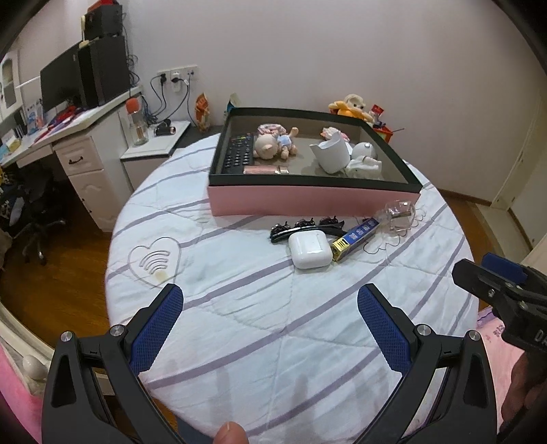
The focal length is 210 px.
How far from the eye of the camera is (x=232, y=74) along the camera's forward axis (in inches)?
36.48

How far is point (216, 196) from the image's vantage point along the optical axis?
0.228 m

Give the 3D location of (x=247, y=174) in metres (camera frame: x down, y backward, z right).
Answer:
(-0.052, -0.214, -0.022)

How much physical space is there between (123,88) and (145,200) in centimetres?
105.7

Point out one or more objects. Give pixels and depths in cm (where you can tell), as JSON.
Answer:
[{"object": "white cup", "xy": [332, 155], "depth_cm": 28.8}, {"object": "stitched heart", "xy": [156, 258], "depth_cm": 20.0}, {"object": "black hair clip", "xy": [308, 225], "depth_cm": 23.6}, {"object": "white case", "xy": [310, 250], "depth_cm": 20.7}, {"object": "clear bottle", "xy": [398, 215]}, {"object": "pink tube", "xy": [265, 169], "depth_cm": 23.6}]

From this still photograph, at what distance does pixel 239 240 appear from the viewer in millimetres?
227

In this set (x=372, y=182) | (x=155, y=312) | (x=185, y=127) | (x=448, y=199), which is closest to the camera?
(x=155, y=312)

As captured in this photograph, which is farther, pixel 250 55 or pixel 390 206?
pixel 250 55

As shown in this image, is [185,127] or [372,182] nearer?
[372,182]

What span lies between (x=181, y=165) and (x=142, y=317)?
0.291m

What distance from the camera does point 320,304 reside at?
184 mm

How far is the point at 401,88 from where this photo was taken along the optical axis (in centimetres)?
91.7

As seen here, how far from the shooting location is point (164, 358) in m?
0.138

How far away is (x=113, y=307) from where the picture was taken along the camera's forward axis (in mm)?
161

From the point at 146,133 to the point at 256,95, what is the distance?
25.31 inches

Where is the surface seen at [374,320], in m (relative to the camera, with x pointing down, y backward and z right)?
(0.046, -0.084, 0.051)

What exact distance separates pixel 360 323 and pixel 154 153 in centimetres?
103.2

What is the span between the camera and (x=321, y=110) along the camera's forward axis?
1.095 meters
